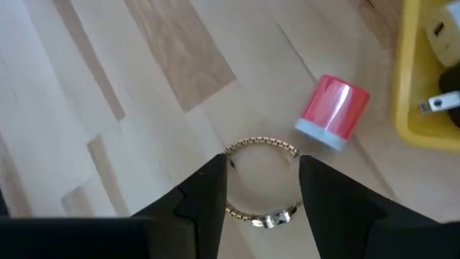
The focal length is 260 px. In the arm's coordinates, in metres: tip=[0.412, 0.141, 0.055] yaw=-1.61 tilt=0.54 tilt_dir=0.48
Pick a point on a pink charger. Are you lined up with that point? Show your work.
Pink charger: pixel (331, 114)
Going straight down, the gripper lands at: (283, 160)
Gap right in the image ~ 0.028 m
Gap up in the image ~ 0.025 m
Image right, in the arm's axes = (cos(yaw), sin(yaw)) = (cos(-1.61), sin(-1.61)) = (-0.039, -0.999)
Image up, in the arm's axes = (-sin(yaw), cos(yaw)) = (0.999, -0.039)
Move = gap right * image right + gap up * image up = 0.028 * (-0.039, -0.999) + 0.025 * (0.999, -0.039) = (0.024, -0.029) m
Target = tip + move = (0.412, 0.141) + (0.024, -0.029) = (0.436, 0.112) m
Length of the move = sqrt(0.024**2 + (-0.029)**2) = 0.038 m
Lined up (within 0.02 m)? 0.038 >= 0.02, so no
